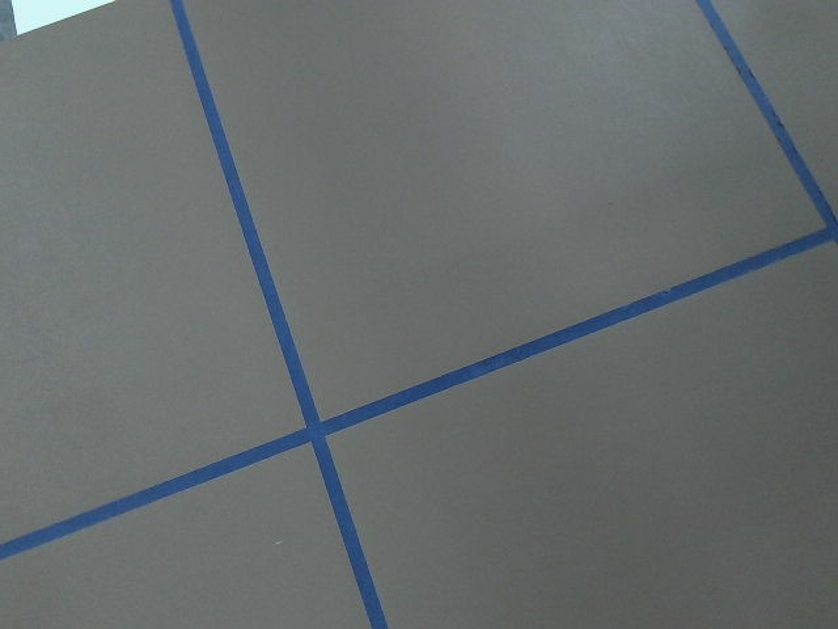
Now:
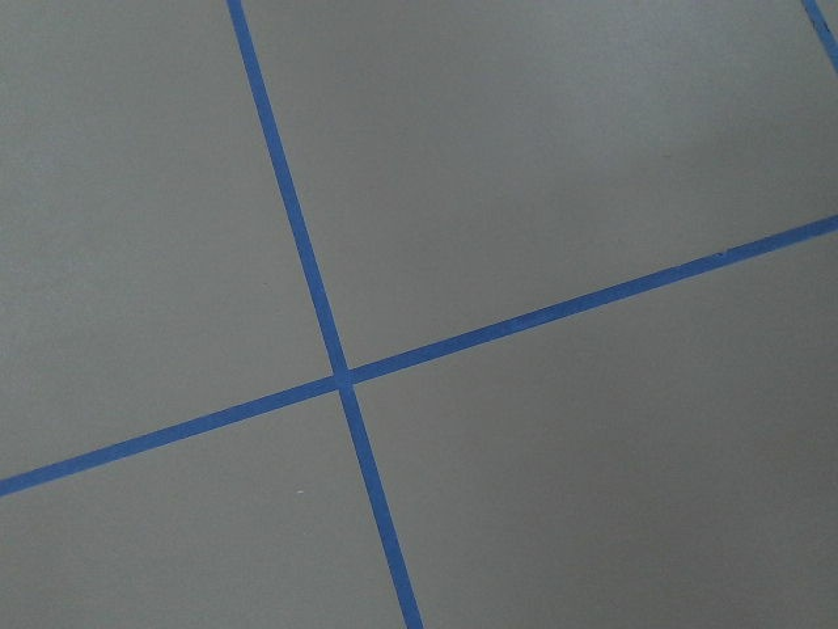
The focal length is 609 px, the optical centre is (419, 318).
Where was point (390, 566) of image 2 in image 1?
[368, 610]
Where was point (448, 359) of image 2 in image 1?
[414, 406]
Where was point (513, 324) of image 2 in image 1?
[474, 369]
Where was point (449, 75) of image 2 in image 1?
[404, 140]
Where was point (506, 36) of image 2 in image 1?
[454, 101]
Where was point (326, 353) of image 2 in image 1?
[299, 407]
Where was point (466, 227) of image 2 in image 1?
[426, 280]
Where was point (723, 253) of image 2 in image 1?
[668, 291]
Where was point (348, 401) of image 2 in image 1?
[322, 452]
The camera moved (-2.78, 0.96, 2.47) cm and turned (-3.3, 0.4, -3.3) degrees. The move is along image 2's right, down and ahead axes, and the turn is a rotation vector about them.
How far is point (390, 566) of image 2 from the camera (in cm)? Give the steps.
Same point in image 1: (368, 610)
Lens distortion: small
With the camera's turn undone = (368, 610) rotated by (3.3, -0.4, 3.3) degrees = (350, 565)
Disparity in x = 350 - 390 = -40 px
Pixels from centre = 350 - 419 = -69 px
Depth = (focal length * move right - pixels from centre * move ahead) / disparity = (609 * (-2.78) - (-69) * 2.47) / (-40) = (-1693.02 - (-170.43)) / (-40) = -1522.59 / (-40) = 38.1 cm
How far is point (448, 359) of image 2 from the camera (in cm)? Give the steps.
Same point in image 1: (414, 406)
Lens distortion: small
With the camera's turn undone = (414, 406) rotated by (3.3, -0.4, 3.3) degrees = (406, 370)
Disparity in x = 406 - 448 = -42 px
Pixels from centre = 406 - 419 = -13 px
Depth = (focal length * move right - pixels from centre * move ahead) / disparity = (609 * (-2.78) - (-13) * 2.47) / (-42) = (-1693.02 - (-32.11)) / (-42) = -1660.91 / (-42) = 39.5 cm
